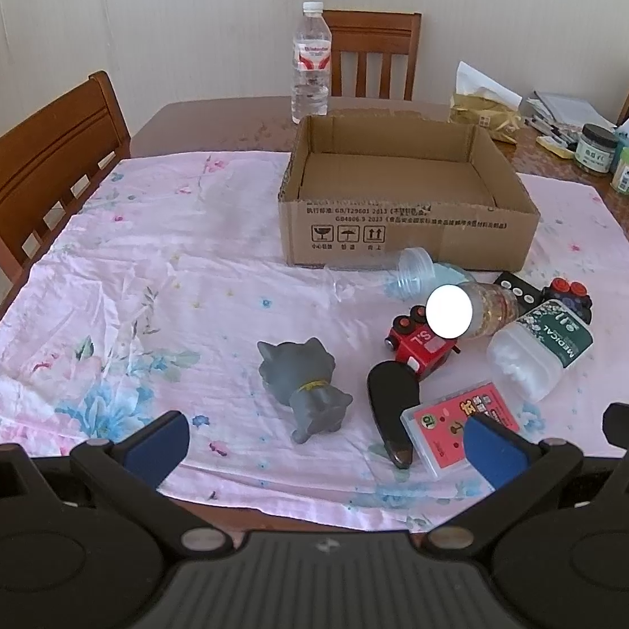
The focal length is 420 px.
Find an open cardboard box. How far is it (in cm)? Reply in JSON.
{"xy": [405, 219], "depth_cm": 37.0}
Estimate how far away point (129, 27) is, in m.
1.13
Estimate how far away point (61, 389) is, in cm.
30.7
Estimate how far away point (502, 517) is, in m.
0.06
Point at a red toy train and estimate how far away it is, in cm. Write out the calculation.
Position in the image: (419, 346)
Endpoints: (394, 318), (439, 366)
Apparent size = sqrt((439 - 394)**2 + (366 - 318)**2) = 66 px
True size ~ 5.2 cm
Distance = focal length * true size / apparent size = 420 * 5.2 / 66 = 33.1 cm
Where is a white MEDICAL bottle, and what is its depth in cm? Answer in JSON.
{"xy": [541, 349], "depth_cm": 29.6}
